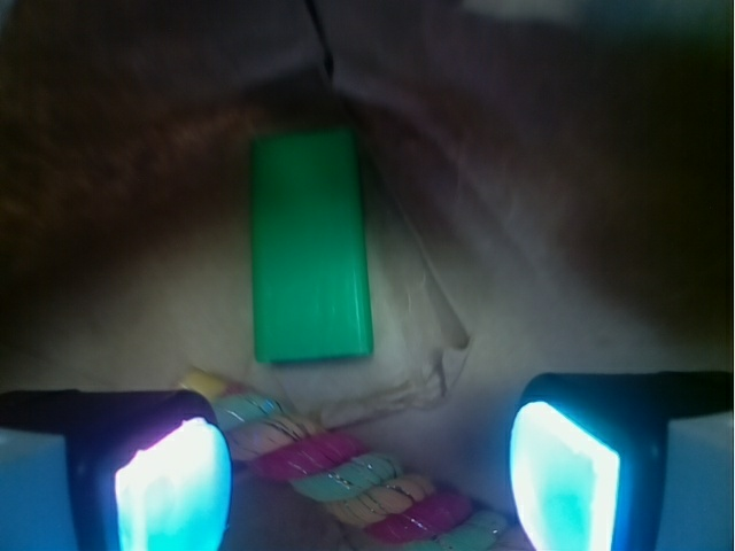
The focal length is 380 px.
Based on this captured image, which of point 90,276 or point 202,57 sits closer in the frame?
point 202,57

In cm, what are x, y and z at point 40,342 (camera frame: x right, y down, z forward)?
(-9.7, 1.9, 11.2)

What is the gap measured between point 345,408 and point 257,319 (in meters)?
0.033

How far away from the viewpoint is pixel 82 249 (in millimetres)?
116

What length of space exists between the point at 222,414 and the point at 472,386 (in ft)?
0.211

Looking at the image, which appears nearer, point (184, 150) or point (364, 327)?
point (364, 327)

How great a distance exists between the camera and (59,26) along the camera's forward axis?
0.235 ft

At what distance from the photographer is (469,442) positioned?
98mm

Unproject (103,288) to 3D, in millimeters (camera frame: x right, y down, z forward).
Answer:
(-76, 2, 114)

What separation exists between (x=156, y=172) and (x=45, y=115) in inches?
1.31

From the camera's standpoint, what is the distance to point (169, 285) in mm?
112

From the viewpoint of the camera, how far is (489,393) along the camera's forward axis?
10.0cm

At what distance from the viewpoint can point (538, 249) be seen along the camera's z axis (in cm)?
9.8

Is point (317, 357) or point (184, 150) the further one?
point (184, 150)

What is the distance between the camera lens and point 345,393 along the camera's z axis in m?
0.102

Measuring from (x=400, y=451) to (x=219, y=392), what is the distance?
0.160 feet

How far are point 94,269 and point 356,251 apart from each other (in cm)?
8.4

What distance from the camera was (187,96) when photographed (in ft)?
0.323

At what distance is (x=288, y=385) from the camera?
0.341 ft

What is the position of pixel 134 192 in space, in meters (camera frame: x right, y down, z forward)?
(-0.068, -0.028, 0.117)

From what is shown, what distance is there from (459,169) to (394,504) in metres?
0.087
